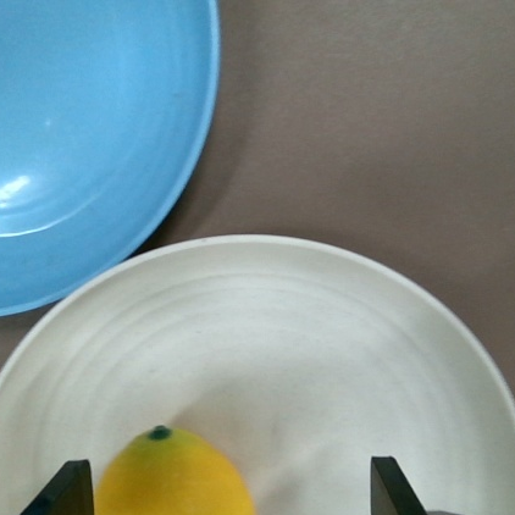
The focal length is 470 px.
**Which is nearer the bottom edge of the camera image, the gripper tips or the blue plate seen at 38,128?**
The gripper tips

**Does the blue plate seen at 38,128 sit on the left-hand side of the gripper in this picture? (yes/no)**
Yes

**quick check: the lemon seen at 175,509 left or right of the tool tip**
left

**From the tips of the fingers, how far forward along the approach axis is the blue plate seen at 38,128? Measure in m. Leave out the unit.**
0.042

